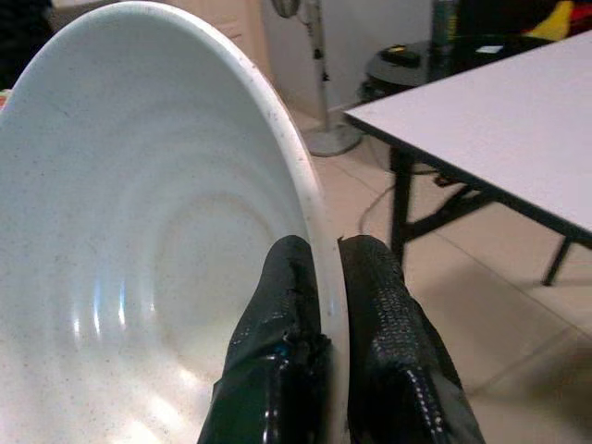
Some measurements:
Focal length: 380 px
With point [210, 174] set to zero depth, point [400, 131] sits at 342mm.
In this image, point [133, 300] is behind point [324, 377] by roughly 80mm.
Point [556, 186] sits 331mm from the camera.
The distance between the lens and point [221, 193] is 118mm.
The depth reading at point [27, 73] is 113mm.
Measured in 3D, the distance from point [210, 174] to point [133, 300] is 60mm.
